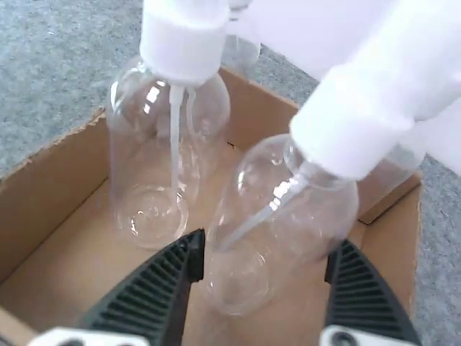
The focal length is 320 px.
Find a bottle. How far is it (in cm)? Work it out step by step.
Pixel: (168, 108)
Edges: (107, 124), (226, 124)
Size in the image = 226 - 107 = 119 px
Real size ~ 4.1 cm
Depth = focal length * real size / size in the image = 320 * 4.1 / 119 = 11.0 cm
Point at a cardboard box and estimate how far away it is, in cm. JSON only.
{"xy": [63, 254], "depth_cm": 15.6}
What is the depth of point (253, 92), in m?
0.19
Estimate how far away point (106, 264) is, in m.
0.16
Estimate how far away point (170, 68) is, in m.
0.09
